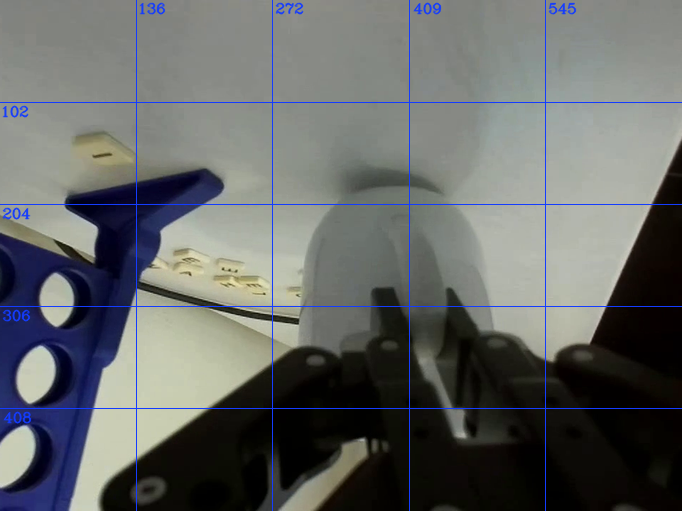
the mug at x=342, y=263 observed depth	18cm.
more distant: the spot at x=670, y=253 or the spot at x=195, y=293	The spot at x=670, y=253.
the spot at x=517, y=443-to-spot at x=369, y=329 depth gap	7cm.
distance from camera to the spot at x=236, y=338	67cm.
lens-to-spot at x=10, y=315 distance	19cm.
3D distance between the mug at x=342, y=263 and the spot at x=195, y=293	28cm.
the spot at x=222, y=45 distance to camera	15cm.
